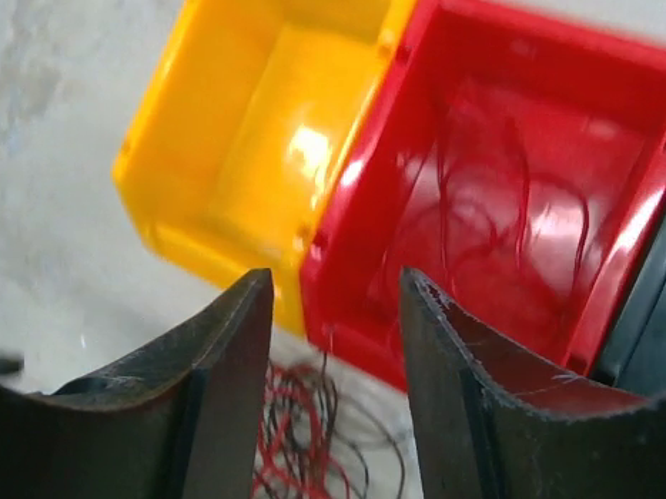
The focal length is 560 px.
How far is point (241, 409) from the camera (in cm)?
10.4
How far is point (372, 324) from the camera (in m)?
0.288
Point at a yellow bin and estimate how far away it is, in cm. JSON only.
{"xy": [280, 49], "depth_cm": 35.4}
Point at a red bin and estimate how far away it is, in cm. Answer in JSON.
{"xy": [515, 161], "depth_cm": 29.4}
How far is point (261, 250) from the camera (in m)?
0.341
